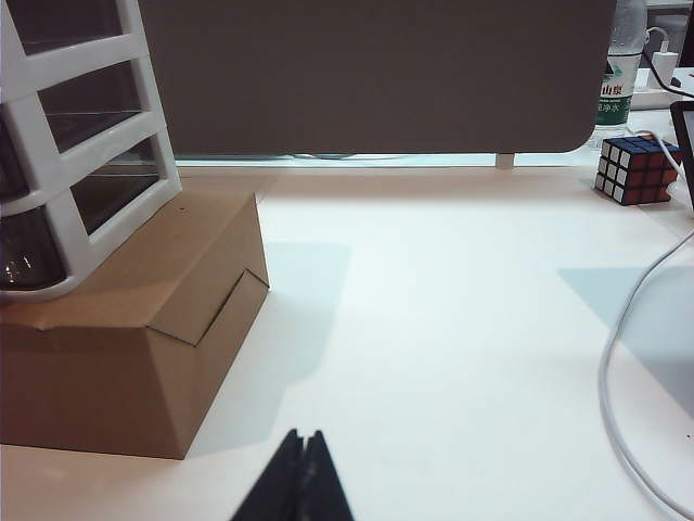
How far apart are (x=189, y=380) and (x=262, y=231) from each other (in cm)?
26.4

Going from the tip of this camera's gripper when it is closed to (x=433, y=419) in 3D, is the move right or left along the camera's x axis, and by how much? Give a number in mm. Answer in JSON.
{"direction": "right", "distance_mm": 56}

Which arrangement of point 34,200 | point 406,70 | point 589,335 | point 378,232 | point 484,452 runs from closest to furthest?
point 34,200, point 484,452, point 589,335, point 378,232, point 406,70

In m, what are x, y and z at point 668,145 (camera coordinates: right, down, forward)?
(0.330, -0.118, 0.518)

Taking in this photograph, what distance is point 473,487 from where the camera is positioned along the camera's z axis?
0.252 metres

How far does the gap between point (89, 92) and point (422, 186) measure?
39.3 centimetres

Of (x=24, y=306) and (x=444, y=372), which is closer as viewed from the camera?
(x=24, y=306)

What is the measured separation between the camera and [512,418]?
0.290 metres

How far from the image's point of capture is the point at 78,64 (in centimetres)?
26.9

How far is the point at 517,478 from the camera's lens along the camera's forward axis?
0.840 feet

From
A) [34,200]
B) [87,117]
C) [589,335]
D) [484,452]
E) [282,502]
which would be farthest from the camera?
[589,335]

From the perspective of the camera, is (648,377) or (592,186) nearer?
(648,377)

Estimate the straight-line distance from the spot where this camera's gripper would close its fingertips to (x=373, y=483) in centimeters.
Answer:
18.1

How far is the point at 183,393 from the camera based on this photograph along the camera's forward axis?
0.892 ft

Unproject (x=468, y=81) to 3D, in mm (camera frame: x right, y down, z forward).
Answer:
(136, -208, 582)

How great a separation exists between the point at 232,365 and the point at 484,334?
18.0 cm

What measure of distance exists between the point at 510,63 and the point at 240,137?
0.355 meters

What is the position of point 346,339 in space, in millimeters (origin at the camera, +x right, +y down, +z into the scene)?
(-5, 59, 362)

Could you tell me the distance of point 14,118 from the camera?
224mm

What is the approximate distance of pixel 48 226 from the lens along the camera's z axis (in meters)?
0.248

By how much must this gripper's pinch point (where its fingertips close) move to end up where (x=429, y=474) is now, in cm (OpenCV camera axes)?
(4.9, 7.6, 16.4)

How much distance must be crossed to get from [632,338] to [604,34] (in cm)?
36.0

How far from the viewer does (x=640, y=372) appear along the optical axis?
31.7cm

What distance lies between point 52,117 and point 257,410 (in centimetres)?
21.2

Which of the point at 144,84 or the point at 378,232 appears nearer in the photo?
the point at 144,84

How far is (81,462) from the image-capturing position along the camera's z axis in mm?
278

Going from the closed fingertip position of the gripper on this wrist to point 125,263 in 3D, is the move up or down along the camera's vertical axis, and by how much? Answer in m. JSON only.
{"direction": "up", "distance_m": 0.035}
